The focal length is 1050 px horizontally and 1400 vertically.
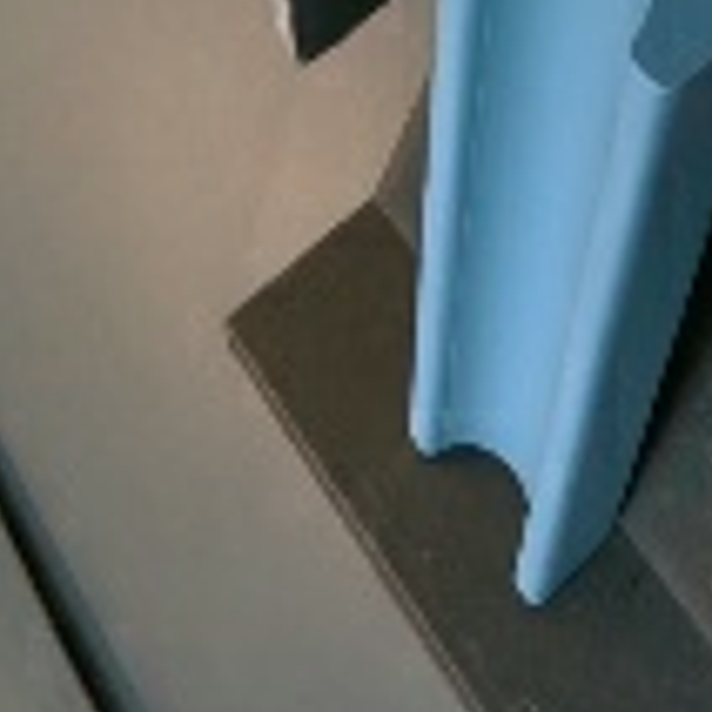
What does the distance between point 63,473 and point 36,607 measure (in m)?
0.031

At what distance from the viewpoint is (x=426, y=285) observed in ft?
0.588

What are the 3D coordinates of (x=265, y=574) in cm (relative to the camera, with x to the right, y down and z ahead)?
(-2.3, 4.3, 27.6)

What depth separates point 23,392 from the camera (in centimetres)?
33.9

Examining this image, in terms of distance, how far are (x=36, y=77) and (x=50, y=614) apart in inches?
4.77

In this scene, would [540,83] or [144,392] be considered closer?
[540,83]

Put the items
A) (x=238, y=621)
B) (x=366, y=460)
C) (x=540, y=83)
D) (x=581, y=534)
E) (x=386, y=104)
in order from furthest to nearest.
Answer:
(x=238, y=621) > (x=386, y=104) > (x=366, y=460) > (x=581, y=534) > (x=540, y=83)

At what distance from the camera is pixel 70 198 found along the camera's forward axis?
12.53 inches

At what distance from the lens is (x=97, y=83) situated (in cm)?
30.8

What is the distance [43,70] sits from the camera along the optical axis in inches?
12.72

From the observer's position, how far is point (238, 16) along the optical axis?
27.1cm

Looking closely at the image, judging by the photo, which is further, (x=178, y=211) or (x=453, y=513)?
(x=178, y=211)

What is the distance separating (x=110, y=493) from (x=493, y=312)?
0.552 ft

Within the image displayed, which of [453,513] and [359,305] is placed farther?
[359,305]

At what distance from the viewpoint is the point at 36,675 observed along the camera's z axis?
31.7 centimetres

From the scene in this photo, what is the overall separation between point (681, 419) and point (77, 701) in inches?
7.73

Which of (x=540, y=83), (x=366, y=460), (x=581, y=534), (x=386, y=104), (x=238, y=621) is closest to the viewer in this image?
(x=540, y=83)

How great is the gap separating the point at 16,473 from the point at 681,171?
266mm

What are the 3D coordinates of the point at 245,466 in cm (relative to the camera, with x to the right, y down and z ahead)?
(-2.8, 2.2, 27.8)

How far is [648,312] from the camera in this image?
0.146 meters

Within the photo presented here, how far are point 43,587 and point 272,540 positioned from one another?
101mm

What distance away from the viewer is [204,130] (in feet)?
0.922

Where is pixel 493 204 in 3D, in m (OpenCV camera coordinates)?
(0.022, -0.018, 0.164)
